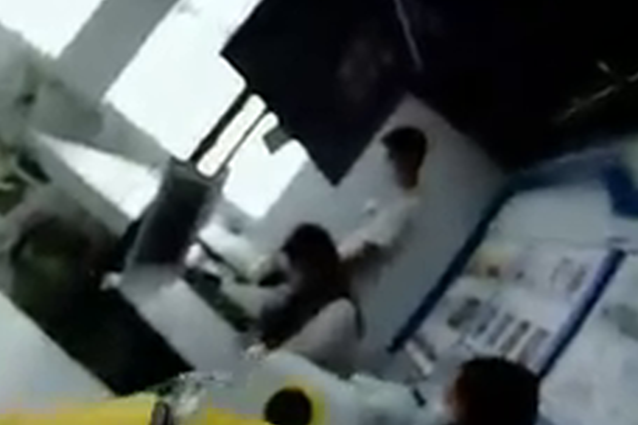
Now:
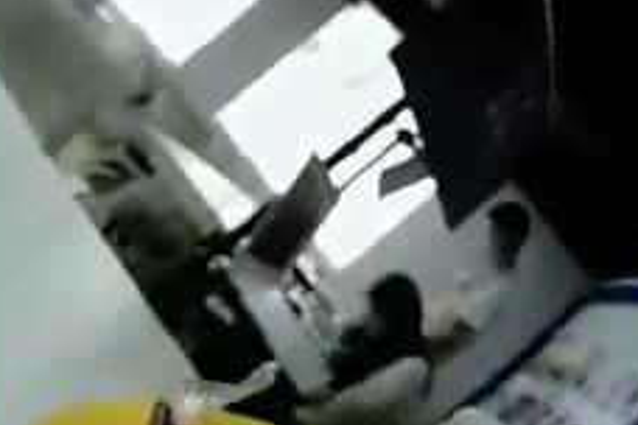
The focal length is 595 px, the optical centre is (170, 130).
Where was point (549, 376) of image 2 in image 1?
[489, 274]
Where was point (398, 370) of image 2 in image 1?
[327, 316]
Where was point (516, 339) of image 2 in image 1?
[448, 245]
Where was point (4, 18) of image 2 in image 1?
out of view
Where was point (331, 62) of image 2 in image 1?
[207, 18]
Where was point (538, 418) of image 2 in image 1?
[487, 318]
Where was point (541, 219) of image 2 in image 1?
[444, 125]
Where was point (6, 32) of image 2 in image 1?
out of view
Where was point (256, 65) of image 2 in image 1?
[134, 37]
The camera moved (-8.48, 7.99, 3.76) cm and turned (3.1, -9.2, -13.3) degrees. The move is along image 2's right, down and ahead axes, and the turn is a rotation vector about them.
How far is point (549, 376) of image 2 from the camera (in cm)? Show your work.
In image 1: (489, 274)
Lens distortion: too large to triangulate
Depth by eye ≈ 281.4 cm
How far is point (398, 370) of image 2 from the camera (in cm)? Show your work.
In image 1: (327, 316)
Lens distortion: too large to triangulate
Depth by eye ≈ 159.6 cm
